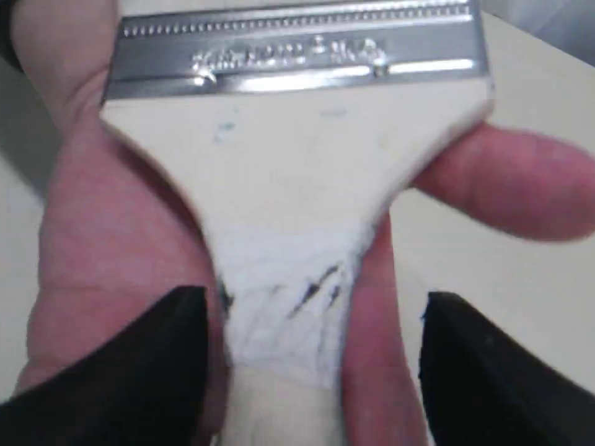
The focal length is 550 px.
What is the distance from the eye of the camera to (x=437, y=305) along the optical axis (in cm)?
10.9

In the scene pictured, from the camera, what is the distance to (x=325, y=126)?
0.385 feet

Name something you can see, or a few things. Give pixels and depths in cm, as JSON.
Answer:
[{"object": "paintbrush", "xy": [290, 154], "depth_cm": 11.7}]

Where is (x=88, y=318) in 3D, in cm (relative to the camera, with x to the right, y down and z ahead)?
(-4.5, 2.0, 12.0)

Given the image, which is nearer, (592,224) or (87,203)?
(592,224)

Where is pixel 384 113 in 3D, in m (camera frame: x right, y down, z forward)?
(0.018, -0.023, 0.115)

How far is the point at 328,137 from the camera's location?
0.381ft

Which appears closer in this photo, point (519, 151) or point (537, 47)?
point (519, 151)

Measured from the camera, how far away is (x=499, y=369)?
0.084 m

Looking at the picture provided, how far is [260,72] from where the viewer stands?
0.410ft

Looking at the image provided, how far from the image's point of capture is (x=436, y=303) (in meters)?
0.111

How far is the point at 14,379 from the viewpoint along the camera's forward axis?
28.5cm

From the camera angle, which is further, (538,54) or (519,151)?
(538,54)

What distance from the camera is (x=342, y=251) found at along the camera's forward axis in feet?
0.352

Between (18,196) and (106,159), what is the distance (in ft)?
0.812

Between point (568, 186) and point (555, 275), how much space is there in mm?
240

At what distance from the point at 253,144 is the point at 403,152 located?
0.032 metres

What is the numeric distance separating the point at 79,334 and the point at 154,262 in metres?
0.022
